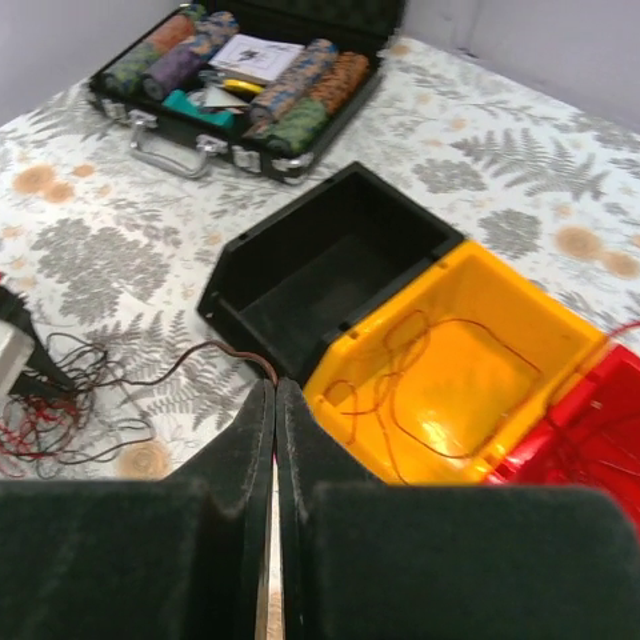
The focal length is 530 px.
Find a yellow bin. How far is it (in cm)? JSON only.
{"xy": [431, 390], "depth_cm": 40.7}
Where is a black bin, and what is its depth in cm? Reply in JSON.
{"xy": [291, 286], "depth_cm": 47.0}
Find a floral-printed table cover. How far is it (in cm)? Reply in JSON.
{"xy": [111, 240], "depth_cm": 51.8}
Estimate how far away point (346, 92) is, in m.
0.56
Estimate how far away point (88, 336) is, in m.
0.46
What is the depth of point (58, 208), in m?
0.55
